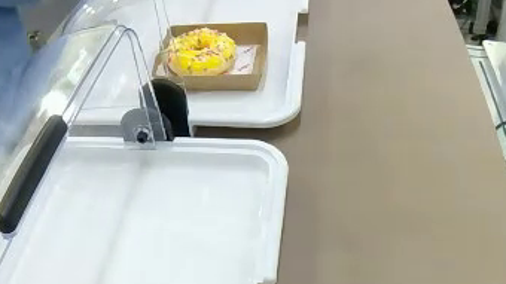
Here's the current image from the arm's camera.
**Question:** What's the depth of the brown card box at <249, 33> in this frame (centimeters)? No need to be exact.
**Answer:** 78 cm.

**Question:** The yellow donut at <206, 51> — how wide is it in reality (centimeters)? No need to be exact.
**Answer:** 9 cm.

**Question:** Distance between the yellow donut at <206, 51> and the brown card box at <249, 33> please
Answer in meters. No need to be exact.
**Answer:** 0.11 m.

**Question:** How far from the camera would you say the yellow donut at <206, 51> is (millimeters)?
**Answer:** 707 mm.

